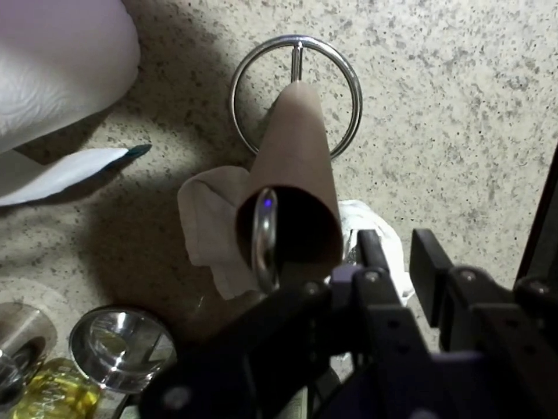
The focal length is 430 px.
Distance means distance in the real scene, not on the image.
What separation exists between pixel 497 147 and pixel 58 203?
0.480 meters

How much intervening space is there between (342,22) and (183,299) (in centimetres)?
36.3

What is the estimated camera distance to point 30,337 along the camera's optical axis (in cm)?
52.8

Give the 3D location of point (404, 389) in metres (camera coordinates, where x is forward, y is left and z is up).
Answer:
(0.074, -0.022, -0.032)

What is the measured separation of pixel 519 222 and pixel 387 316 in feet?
1.451

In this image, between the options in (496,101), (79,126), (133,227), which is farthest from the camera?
(133,227)

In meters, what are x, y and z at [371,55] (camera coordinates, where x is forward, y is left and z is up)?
(0.409, -0.090, 0.150)

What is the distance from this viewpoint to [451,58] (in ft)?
1.323

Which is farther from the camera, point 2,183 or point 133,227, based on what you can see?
point 133,227

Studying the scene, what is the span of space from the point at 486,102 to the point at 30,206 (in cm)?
50.1

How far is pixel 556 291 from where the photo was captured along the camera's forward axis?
0.117 metres

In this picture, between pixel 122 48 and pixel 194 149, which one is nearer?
pixel 122 48

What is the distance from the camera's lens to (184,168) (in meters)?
0.469

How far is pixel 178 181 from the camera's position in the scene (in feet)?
1.561

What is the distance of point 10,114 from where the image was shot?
0.252 metres

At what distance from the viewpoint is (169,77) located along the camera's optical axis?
0.433m

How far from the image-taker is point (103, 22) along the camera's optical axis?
0.352 metres

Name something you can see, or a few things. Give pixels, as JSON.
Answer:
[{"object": "core", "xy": [299, 151]}]
